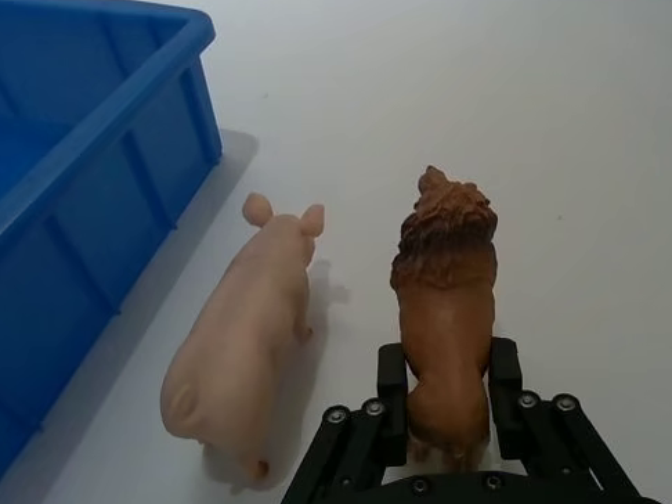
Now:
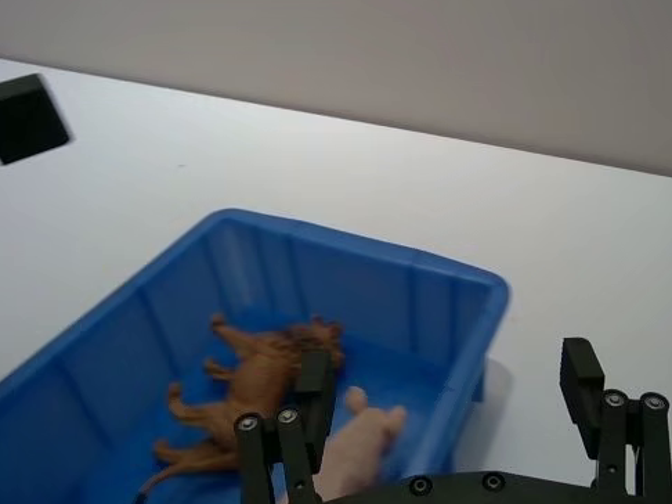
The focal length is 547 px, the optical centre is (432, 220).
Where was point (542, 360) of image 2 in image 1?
[292, 128]
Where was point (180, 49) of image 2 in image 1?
out of view
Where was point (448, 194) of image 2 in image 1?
out of view
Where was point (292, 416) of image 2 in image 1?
on the gripper
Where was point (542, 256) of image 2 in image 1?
[306, 44]
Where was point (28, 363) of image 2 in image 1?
out of view
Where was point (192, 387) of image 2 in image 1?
out of view
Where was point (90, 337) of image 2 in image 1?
out of view
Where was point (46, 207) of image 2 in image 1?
out of view
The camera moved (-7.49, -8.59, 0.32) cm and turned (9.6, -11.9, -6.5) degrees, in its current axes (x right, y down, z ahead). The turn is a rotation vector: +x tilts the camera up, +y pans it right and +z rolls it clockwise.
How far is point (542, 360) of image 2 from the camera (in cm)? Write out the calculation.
Same point in image 1: (292, 128)
Lens distortion: small
With the camera's turn undone = (292, 128) rotated by (-9.6, 11.9, 6.5) degrees = (415, 214)
Parallax in y = 214 − 360 = -146 px
Pixels from centre = 214 − 220 = -6 px
Depth = (focal length × move down − pixels from centre × move ahead) ÷ parallax = (547 × (-8.59) − (-6) × 0.32) ÷ (-146) = (-4698.73 − (-1.92)) ÷ (-146) = -4696.81 ÷ (-146) = 32.2 cm
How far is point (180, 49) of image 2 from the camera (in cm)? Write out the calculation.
Same point in image 1: out of view, so can't triangulate
Depth by eye ≈ 59.9 cm
